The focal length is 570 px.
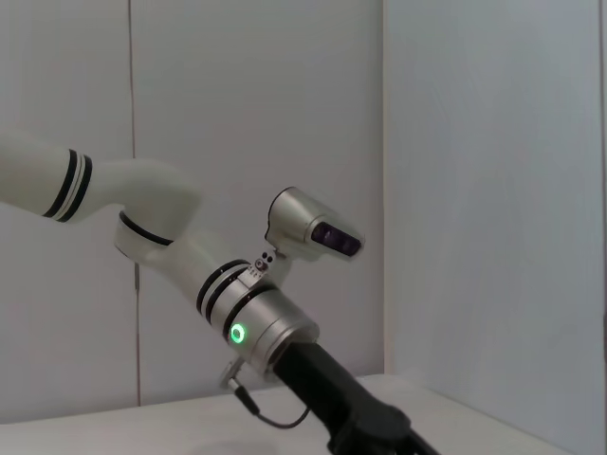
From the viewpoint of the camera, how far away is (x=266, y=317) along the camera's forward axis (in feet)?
1.523

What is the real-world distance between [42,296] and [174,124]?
0.859 feet

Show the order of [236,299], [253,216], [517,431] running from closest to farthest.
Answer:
[236,299], [517,431], [253,216]

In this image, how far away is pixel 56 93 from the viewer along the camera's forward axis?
68.2 cm

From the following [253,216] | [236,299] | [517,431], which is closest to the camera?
[236,299]

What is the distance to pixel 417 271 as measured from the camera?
31.53 inches

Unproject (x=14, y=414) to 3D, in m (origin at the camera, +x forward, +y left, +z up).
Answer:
(0.674, 0.344, -0.216)

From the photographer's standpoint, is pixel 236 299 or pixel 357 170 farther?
pixel 357 170

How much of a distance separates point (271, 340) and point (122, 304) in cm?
33.4

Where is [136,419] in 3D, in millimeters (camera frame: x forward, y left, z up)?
(681, 205, -224)

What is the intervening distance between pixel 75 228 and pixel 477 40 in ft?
1.730

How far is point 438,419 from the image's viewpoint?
686 mm

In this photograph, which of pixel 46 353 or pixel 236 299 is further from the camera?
pixel 46 353

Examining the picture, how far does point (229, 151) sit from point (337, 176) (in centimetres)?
16.5

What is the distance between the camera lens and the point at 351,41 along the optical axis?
2.758 feet

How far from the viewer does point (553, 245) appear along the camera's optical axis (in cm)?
59.2

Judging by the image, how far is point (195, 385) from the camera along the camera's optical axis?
30.04 inches

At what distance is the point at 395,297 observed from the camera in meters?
0.851

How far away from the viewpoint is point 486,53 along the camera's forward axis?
66.9cm

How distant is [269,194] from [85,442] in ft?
1.235

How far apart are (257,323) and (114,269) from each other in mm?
322

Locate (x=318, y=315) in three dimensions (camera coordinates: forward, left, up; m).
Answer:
(0.835, -0.012, -0.125)

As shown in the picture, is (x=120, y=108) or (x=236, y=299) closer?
(x=236, y=299)
